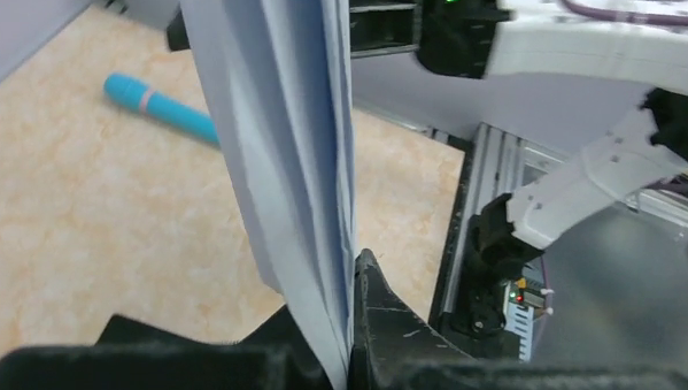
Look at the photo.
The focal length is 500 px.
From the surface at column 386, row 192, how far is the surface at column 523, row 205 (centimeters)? about 24 centimeters
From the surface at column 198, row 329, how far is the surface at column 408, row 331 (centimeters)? about 56 centimeters
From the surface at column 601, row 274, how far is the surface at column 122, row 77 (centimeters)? about 80 centimeters
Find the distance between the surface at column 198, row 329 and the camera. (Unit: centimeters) about 60 centimeters
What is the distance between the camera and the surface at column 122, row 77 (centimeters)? about 74 centimeters
